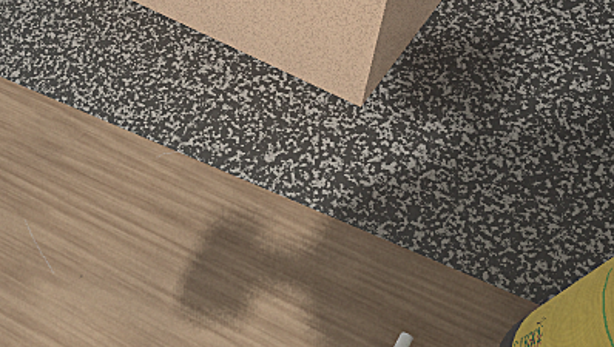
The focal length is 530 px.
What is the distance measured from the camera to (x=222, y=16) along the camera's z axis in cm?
28.3

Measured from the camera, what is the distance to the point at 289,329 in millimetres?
216

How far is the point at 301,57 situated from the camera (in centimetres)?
27.5

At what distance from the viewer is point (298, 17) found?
256 millimetres

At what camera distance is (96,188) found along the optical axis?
0.246 m

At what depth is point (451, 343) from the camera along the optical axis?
0.219 meters

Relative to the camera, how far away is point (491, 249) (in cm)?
24.3
